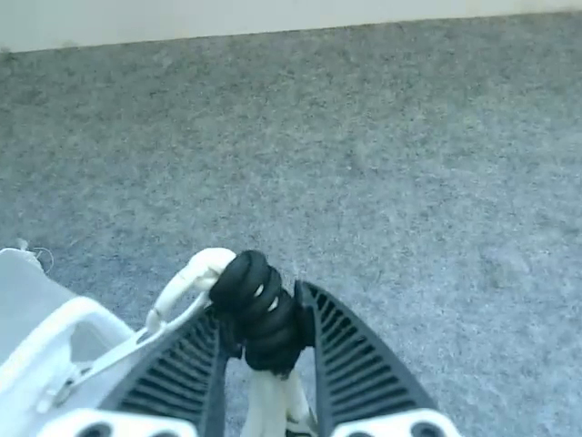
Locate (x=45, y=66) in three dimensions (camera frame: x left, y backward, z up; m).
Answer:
(0.238, -0.381, 0.142)

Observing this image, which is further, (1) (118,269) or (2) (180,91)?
(2) (180,91)

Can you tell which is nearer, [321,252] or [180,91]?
[321,252]

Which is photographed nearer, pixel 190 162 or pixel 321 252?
pixel 321 252

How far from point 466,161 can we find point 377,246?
0.317 ft

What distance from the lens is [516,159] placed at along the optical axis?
0.296 m

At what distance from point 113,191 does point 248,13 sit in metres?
0.197

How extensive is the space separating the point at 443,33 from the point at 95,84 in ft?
1.037

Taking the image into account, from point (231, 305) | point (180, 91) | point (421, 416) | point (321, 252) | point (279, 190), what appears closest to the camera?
point (421, 416)

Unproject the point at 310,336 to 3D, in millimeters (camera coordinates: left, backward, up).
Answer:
(-3, -116, -33)

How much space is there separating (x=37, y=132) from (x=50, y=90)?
1.95 inches

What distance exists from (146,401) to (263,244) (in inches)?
7.50

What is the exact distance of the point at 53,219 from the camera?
11.55 inches

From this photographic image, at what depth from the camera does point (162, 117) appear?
0.339 m

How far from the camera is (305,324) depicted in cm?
11.9

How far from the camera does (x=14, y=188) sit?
0.310 metres

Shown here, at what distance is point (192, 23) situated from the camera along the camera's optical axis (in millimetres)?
365

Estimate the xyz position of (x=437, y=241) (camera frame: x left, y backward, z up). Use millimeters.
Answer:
(-88, -265, -15)

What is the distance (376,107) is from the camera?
33.0cm

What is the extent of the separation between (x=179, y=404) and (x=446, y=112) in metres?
0.303

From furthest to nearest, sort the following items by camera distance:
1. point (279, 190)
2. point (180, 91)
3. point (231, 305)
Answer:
point (180, 91)
point (279, 190)
point (231, 305)

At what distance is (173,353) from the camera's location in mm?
95

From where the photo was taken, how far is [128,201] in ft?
0.976
